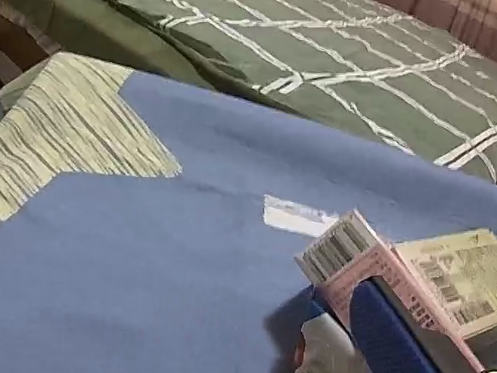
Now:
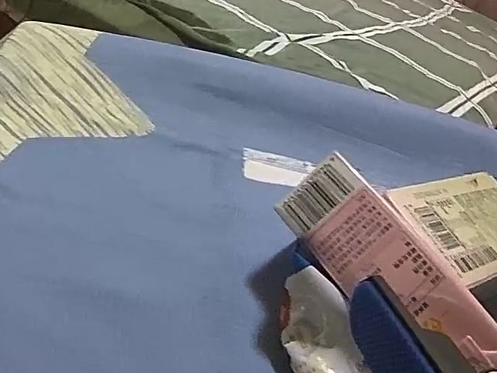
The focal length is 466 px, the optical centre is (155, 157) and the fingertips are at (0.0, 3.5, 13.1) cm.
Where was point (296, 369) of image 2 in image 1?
out of view
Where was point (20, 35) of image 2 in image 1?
[54, 67]
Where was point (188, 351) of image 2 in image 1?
out of view
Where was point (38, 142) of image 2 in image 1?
[71, 176]
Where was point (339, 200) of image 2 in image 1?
[354, 255]
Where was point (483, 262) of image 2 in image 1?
[478, 316]
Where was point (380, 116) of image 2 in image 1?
[391, 169]
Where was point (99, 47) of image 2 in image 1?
[131, 85]
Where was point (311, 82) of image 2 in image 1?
[329, 133]
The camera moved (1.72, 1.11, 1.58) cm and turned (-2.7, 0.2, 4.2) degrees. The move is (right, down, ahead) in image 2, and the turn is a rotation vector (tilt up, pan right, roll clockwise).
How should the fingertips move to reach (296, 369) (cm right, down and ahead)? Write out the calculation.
Same point in image 1: out of view, so can't triangulate
Estimated depth ≈ 16.8 cm
Right of the camera ≈ 5.7 cm
Down from the camera ≈ 8.6 cm
From the fingertips = (right, down, depth) - fingertips = (5.7, 8.6, 16.8) - (0.0, 3.5, 13.1) = (5.7, 5.1, 3.7) cm
Between the fingers? no
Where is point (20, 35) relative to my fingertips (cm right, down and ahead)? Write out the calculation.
Same point in image 1: (54, 67)
Lens distortion: too large to triangulate
Estimated depth ≈ 32.9 cm
Right of the camera ≈ -10.1 cm
Down from the camera ≈ -9.0 cm
From the fingertips = (right, down, depth) - fingertips = (-10.1, -9.0, 32.9) - (0.0, 3.5, 13.1) = (-10.1, -12.5, 19.8) cm
Between the fingers? no
